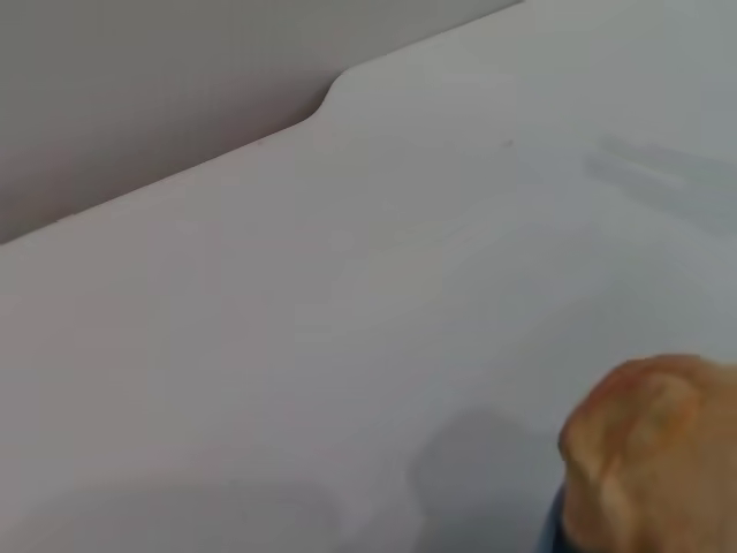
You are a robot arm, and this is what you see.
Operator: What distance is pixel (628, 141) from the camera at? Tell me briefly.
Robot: 41.2 centimeters or so.
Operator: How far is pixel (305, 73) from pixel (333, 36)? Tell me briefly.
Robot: Best guess: 2.5 centimeters.
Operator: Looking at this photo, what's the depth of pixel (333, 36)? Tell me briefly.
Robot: Its depth is about 38.7 centimeters.
